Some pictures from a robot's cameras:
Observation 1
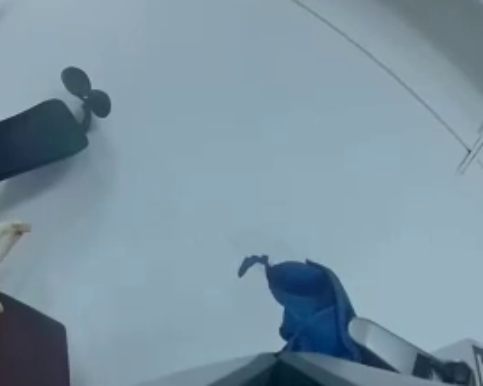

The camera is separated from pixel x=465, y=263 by nine hundred nine millimetres.
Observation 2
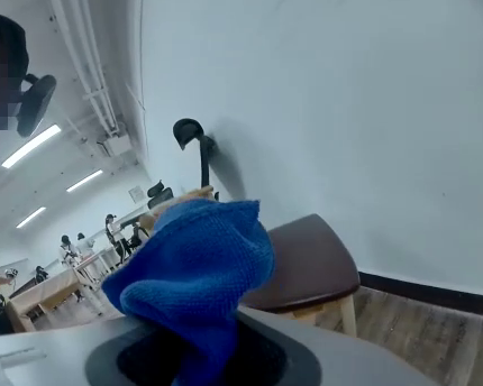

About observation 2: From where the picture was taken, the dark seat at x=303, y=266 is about three hundred forty-eight millimetres away.
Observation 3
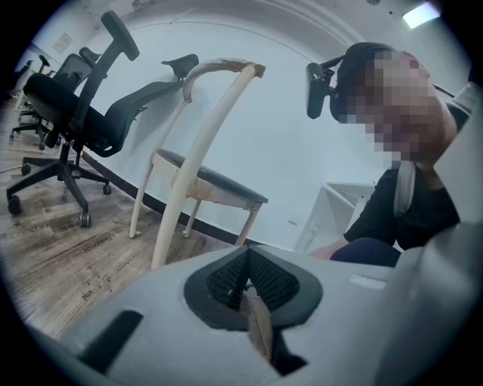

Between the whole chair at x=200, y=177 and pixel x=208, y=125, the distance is ninety-three millimetres.
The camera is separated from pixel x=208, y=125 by one hundred seventy-four millimetres.
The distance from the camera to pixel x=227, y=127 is seven hundred forty-two millimetres.
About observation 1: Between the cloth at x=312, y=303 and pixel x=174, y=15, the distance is one thousand five hundred seventy-two millimetres.
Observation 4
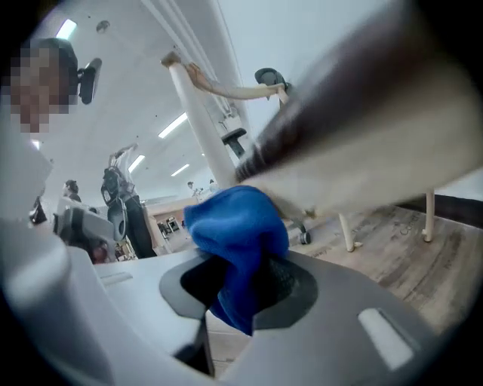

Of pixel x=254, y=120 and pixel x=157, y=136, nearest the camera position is pixel x=254, y=120.
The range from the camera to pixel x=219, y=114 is three thousand seven hundred fifty-two millimetres.
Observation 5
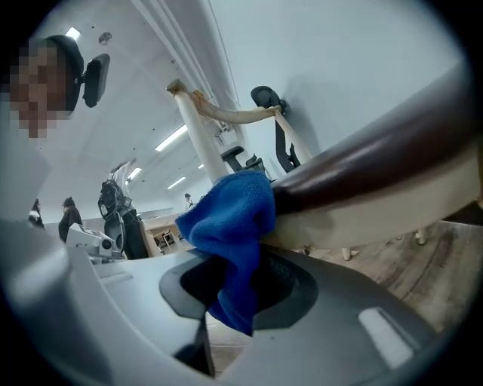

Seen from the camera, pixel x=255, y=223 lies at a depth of seventy-nine millimetres.
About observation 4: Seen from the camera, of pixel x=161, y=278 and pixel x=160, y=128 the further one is pixel x=160, y=128.
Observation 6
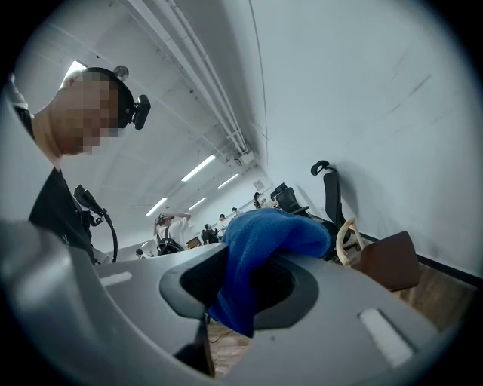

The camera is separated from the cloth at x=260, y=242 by seventy-six millimetres.
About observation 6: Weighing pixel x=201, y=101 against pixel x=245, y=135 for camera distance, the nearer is pixel x=201, y=101.
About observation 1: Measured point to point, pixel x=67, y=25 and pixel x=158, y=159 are one thousand one hundred twenty-four millimetres apart.
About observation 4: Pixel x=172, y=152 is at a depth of four thousand five hundred seventy-two millimetres.
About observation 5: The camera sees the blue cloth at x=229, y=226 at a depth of seventy-one millimetres.
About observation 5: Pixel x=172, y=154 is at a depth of four thousand one hundred seventy-one millimetres.
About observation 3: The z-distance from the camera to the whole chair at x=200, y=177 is one hundred ninety-five millimetres.
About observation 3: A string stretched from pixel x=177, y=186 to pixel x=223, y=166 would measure six hundred thirteen millimetres.
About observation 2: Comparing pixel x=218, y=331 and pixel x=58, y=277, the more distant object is pixel x=58, y=277.
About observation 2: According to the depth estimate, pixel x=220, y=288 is sixty-nine millimetres from the camera.
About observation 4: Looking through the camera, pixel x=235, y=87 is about two hundred seventy millimetres away.
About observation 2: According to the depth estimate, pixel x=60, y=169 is three thousand one hundred twenty-nine millimetres from the camera.
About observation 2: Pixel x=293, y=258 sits three hundred ninety-three millimetres from the camera.
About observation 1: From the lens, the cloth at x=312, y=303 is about one hundred eighty-three millimetres away.
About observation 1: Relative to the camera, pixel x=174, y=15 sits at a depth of one thousand three hundred eight millimetres.
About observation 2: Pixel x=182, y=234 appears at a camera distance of seventy-five millimetres.
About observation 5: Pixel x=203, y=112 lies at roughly two hundred thirty-two millimetres from the camera.
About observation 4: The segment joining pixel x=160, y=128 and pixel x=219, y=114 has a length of two thousand one hundred forty-two millimetres.
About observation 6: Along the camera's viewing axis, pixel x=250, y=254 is seventy-six millimetres out.
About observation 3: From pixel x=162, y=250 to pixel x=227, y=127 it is eight hundred four millimetres.
